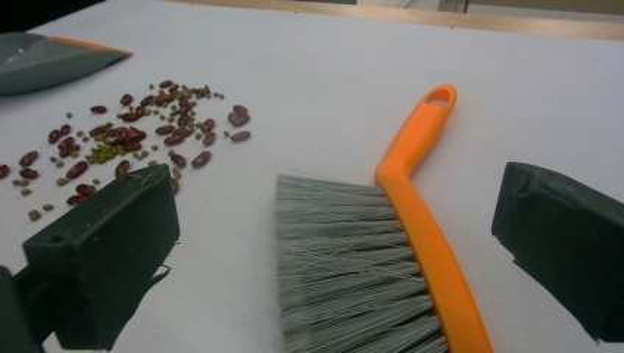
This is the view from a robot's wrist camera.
**Question:** Camera distance of the spot at (27, 44) in mm?
**Answer:** 428

**Question:** depth check: the brush located at (368, 249) beyond the spot at (78, 322)?
**Answer:** yes

**Question:** What distance separates the spot at (121, 275) from the camera in mm?
**Answer:** 65

**Question:** How do the spot at (115, 189) and the spot at (314, 289) compare, which is closer to the camera?
**Answer:** spot at (115, 189)

**Question:** nearer the camera? the spot at (144, 80) or the spot at (280, 303)
**Answer:** spot at (280, 303)

**Question:** Any idea how far the spot at (314, 289) is from the brush located at (368, 249) in mm?
**Answer:** 31

